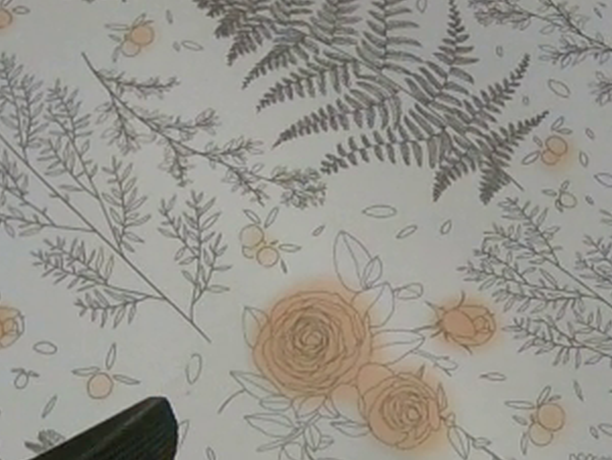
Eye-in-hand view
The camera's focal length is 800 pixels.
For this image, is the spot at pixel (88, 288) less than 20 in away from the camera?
yes

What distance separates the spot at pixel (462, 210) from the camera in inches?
That's 12 in.

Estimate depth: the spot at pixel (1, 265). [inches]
Somewhere near 12 in.

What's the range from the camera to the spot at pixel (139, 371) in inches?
11 in, roughly.

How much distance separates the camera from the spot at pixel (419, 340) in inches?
11 in or so.

